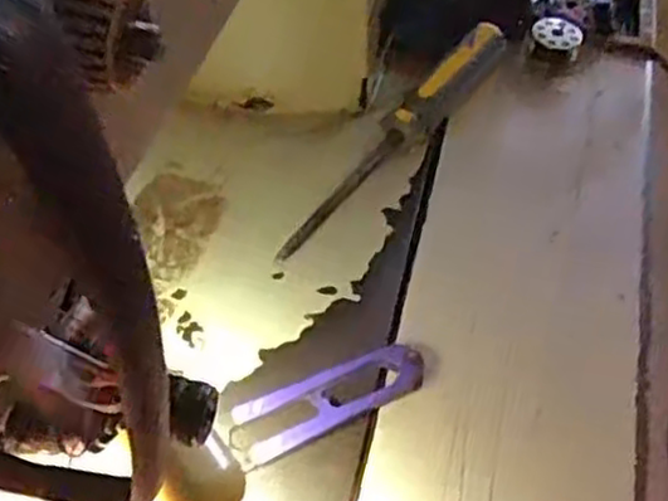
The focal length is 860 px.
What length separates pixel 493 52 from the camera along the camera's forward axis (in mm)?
418

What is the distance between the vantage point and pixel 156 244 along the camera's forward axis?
35.6 cm

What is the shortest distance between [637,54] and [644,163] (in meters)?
0.08

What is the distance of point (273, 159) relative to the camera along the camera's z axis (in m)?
0.39

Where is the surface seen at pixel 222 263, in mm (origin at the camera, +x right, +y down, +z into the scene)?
(-45, 5, 347)

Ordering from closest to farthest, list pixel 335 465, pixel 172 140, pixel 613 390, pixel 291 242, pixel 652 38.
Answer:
pixel 335 465 < pixel 613 390 < pixel 291 242 < pixel 172 140 < pixel 652 38

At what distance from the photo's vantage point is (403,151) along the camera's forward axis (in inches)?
15.09

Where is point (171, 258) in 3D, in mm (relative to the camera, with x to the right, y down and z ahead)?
(-66, 3, 349)

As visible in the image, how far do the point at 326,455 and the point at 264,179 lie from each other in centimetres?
13.6

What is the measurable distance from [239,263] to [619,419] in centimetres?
15.7

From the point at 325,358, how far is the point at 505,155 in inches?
5.25

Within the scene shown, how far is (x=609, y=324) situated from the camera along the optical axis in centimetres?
34.0

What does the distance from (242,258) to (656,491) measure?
178mm

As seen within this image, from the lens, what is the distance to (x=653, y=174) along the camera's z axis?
1.291 ft

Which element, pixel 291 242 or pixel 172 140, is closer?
pixel 291 242

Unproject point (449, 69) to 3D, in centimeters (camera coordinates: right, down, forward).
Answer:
(5.5, -8.6, 40.9)

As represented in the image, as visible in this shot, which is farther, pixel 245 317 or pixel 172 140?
pixel 172 140

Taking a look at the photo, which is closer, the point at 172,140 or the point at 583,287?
the point at 583,287

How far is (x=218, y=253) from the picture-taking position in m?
0.35

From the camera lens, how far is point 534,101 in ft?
1.34

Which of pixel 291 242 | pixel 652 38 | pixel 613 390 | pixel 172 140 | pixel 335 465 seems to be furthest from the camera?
pixel 652 38

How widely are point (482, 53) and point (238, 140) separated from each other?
12.6cm

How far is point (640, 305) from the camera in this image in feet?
1.13
